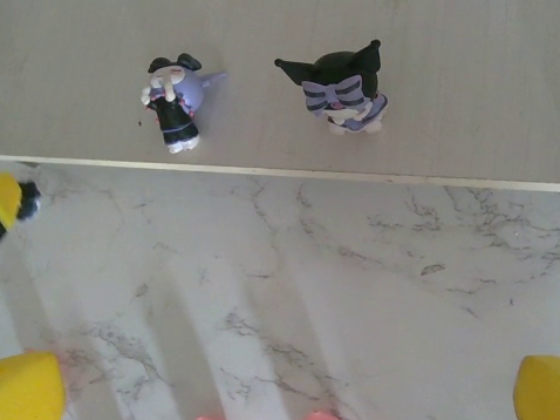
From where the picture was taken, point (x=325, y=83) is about 220 millimetres away.
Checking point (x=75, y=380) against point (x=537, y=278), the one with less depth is point (x=537, y=278).
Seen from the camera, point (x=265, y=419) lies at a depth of 313 millimetres.
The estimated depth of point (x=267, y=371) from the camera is 320 millimetres.
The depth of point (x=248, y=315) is 334 millimetres.
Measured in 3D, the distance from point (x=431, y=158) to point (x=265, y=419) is 203 millimetres.
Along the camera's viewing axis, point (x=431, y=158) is 242 millimetres out.
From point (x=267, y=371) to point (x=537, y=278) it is 182 millimetres.
